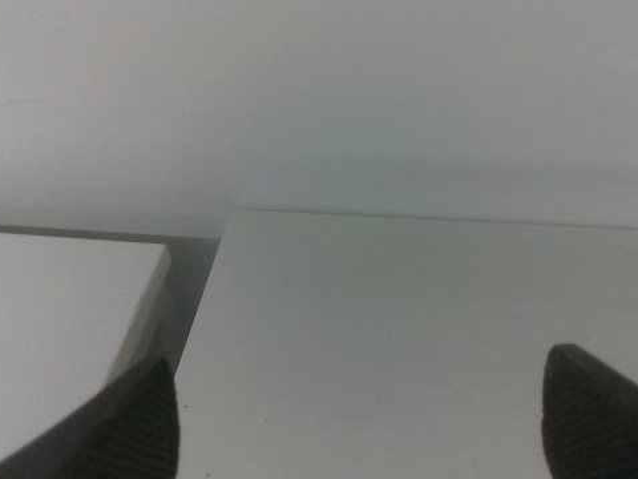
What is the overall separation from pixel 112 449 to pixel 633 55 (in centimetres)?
50.4

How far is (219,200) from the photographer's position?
65.5 cm

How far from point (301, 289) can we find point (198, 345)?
0.350ft

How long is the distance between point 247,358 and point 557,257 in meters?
0.31

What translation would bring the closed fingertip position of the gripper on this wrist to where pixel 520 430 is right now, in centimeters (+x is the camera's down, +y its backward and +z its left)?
(11.8, -34.0, -14.6)

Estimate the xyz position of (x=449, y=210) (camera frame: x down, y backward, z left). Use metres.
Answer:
(-0.030, -0.619, -0.136)

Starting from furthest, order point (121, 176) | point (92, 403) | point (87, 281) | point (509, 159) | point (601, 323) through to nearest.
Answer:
point (121, 176), point (87, 281), point (509, 159), point (601, 323), point (92, 403)

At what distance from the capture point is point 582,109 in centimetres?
51.2

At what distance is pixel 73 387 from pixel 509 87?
0.45 metres

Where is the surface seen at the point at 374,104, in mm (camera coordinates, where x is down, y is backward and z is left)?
(-121, -537, -49)

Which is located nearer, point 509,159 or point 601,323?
point 601,323

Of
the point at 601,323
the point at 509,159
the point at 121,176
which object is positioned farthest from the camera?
the point at 121,176

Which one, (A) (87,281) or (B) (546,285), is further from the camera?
(A) (87,281)

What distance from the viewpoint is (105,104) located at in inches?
22.80

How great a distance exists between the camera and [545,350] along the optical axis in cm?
50.3

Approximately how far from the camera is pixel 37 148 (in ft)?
2.08

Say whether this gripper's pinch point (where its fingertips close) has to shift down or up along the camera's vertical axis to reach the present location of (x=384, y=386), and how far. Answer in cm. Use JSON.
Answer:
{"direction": "down", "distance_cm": 9.3}

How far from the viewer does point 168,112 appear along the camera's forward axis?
1.890ft

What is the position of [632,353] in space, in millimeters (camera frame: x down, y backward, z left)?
(96, -497, -264)

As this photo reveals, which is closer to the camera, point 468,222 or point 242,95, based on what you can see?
point 242,95

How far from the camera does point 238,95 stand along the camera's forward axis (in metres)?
0.55

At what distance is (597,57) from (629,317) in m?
0.23

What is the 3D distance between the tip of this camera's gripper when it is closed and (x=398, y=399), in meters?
0.39

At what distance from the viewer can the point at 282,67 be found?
52.3 cm

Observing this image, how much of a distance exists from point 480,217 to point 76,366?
409 millimetres

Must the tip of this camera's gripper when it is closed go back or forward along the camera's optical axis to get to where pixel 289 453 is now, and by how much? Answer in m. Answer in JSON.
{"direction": "forward", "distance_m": 0.348}

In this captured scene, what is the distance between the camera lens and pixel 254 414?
1.614ft
